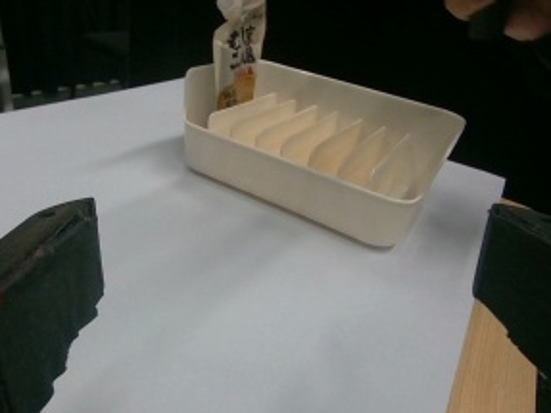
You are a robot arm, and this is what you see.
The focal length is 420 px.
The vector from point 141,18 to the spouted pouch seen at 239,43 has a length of 131.1 centimeters.
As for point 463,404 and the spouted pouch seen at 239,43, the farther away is the spouted pouch seen at 239,43.
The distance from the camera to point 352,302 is 28.2 centimeters.
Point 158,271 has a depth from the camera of 27.3 centimeters.
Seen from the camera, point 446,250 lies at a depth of 36.2 centimeters.
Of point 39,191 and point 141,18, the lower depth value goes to point 39,191.
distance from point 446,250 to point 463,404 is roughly 15.6 centimeters
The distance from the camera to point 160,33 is 148.0 centimeters.
